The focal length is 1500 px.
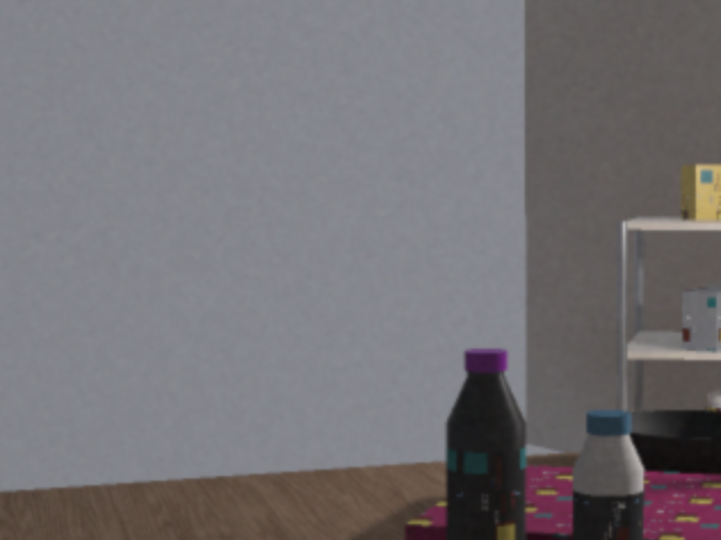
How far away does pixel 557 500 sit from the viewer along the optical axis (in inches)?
46.54

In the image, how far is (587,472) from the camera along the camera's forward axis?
38.68 inches

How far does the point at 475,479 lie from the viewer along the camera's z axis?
101.7 cm

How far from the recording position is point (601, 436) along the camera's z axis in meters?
0.986
